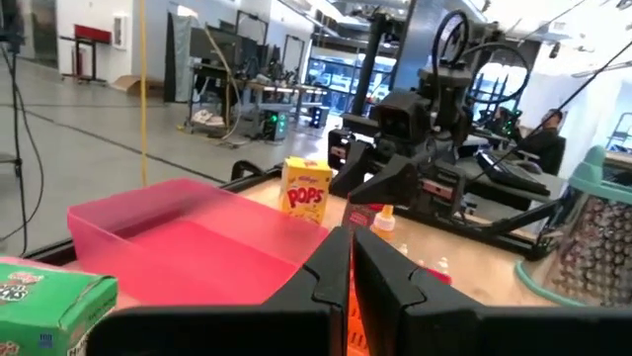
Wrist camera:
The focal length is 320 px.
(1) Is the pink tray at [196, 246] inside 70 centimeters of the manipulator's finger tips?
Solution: Yes
